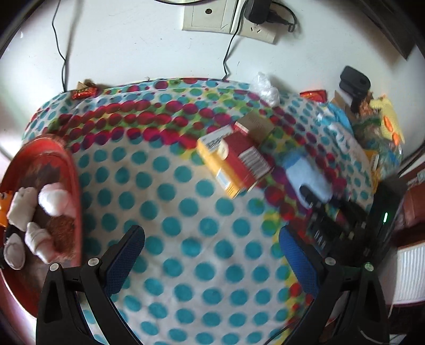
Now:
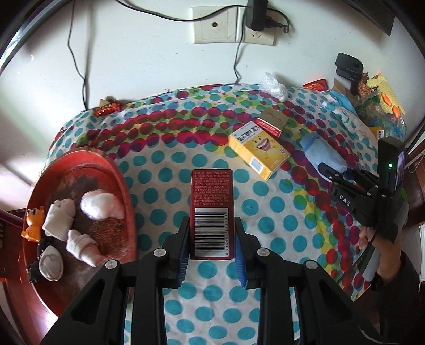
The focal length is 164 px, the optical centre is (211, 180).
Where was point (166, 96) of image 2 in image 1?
[144, 85]
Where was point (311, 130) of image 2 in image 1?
[298, 143]
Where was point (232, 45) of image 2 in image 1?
[224, 36]
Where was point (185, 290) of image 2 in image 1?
[130, 302]
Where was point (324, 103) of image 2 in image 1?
[319, 115]
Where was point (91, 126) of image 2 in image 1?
[64, 110]
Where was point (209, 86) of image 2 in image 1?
[192, 79]
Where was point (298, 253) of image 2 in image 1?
[257, 284]
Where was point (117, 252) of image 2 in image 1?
[69, 252]
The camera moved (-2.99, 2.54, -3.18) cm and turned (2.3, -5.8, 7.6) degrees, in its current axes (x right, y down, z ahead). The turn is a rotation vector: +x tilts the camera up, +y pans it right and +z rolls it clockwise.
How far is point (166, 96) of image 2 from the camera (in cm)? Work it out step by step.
Match in image 1: (144, 85)
Lens distortion: too large to triangulate
Depth: about 32.4 cm
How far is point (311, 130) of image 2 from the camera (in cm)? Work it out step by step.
Match in image 1: (298, 143)
Lens distortion: too large to triangulate
Depth: about 28.4 cm
